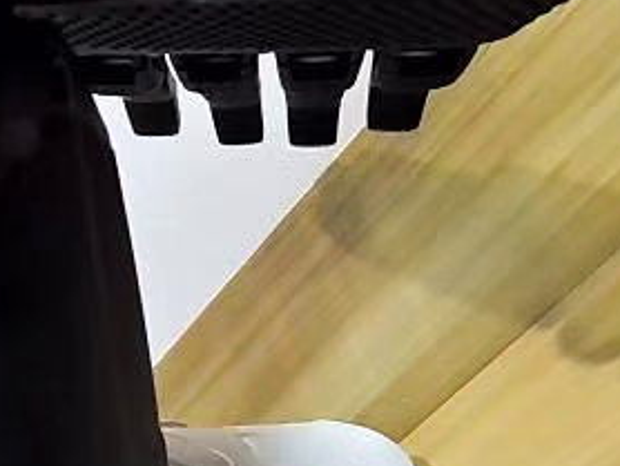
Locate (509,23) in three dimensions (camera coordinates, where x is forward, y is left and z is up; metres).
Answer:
(0.075, -0.021, 0.023)

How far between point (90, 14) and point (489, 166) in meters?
0.112

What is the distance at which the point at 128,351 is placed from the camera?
71 millimetres

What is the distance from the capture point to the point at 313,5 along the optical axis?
0.066 meters

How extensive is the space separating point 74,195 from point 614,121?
4.74 inches

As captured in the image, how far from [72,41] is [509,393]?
0.124 meters

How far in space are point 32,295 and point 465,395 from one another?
0.395 feet

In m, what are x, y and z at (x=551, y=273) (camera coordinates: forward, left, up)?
(0.153, -0.052, -0.009)

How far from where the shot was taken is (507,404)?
0.502 ft

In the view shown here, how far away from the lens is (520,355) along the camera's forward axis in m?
0.155

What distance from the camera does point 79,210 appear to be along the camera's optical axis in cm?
6.2

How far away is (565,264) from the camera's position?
0.152m

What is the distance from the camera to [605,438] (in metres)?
0.136

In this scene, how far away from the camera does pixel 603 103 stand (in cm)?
14.6

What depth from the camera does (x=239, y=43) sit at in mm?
73

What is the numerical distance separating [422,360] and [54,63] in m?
0.125

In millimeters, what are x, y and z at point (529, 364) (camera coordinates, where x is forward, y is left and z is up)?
(153, -47, -29)
